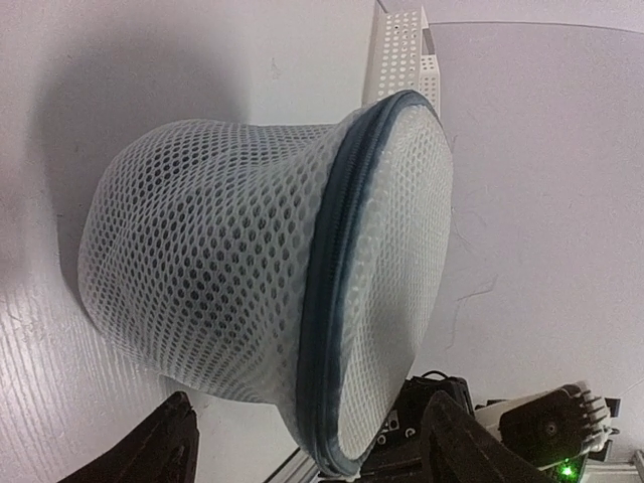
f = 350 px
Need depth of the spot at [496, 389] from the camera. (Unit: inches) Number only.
26.6

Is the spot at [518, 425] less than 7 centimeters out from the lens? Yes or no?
no

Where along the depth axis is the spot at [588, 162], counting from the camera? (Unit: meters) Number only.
0.558

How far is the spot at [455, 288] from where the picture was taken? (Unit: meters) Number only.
0.717

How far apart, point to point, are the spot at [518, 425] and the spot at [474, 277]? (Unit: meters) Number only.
0.612

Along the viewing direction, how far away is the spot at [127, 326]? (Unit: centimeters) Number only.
13.3

